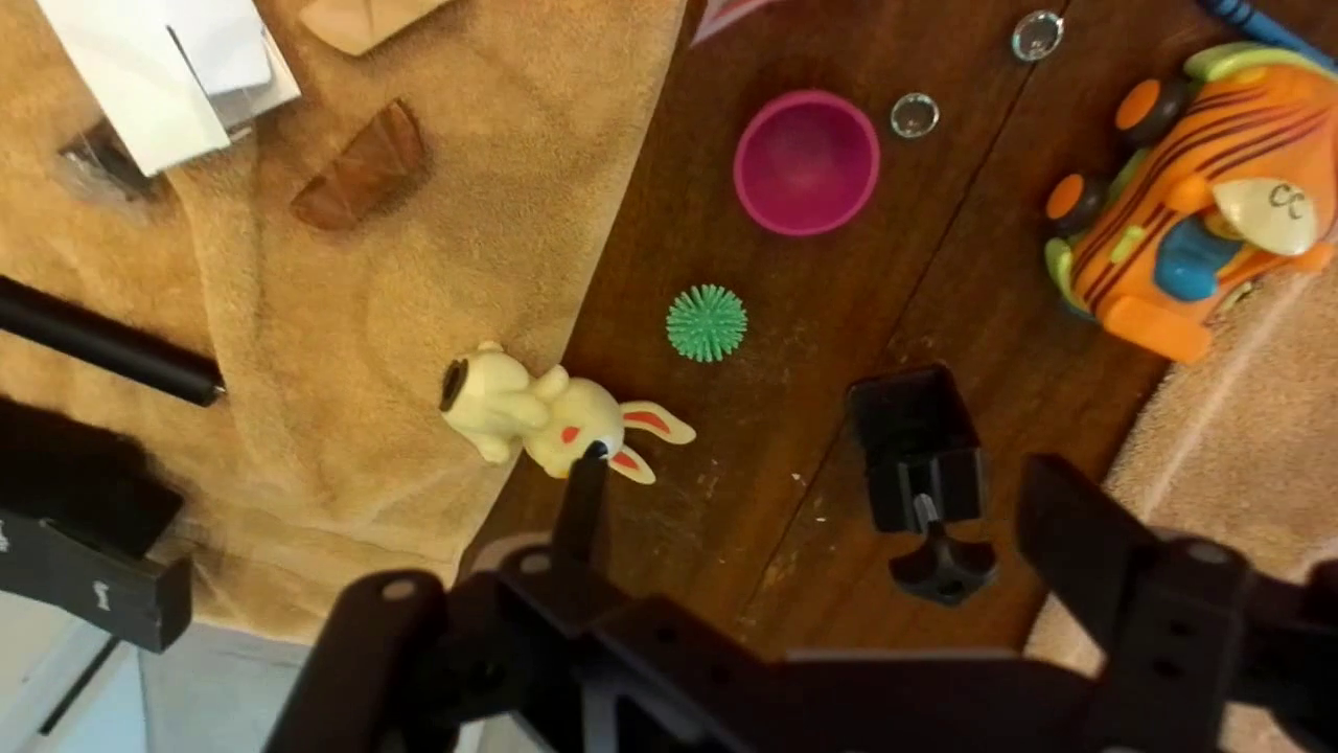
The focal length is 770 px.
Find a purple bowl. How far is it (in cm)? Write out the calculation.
Location: (808, 161)
Endpoints: (734, 163), (880, 163)
Size in pixels = 880 - 734 = 146 px
Actual size ≈ 6.0 cm
Depth = focal length × actual size / size in pixels = 770 × 6.0 / 146 = 31.6 cm
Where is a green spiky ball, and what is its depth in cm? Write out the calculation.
Location: (708, 323)
Endpoints: (666, 324), (747, 324)
Size in pixels = 747 - 666 = 81 px
Actual size ≈ 4.0 cm
Depth = focal length × actual size / size in pixels = 770 × 4.0 / 81 = 38.0 cm
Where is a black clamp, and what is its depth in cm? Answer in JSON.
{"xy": [908, 449], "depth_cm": 37.9}
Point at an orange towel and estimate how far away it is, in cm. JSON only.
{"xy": [501, 240], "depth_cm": 37.2}
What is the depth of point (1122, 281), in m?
0.320
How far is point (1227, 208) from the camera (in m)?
0.286
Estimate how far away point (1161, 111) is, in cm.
30.2
